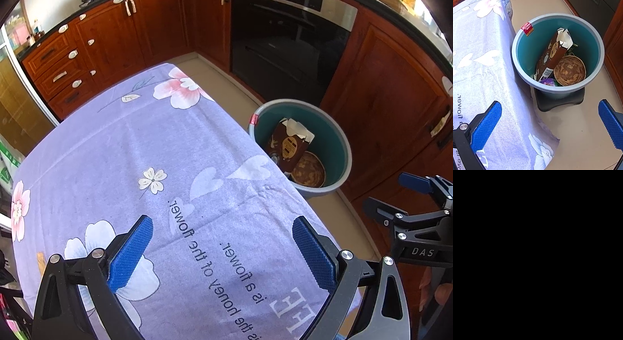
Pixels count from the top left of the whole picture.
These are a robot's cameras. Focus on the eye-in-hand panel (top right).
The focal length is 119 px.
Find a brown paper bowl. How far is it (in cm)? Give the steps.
Location: (570, 71)
Edges: (553, 74), (584, 66)
Span in the image = √((584 - 553)² + (74 - 66)²) = 32 px
Actual span ≈ 10.3 cm
Distance = focal length · actual span / span in the image = 119 · 10.3 / 32 = 38.3 cm
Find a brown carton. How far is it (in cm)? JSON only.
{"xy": [552, 58], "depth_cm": 34.0}
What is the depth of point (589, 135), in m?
0.568
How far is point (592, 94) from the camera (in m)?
0.663
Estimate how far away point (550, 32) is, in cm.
39.0
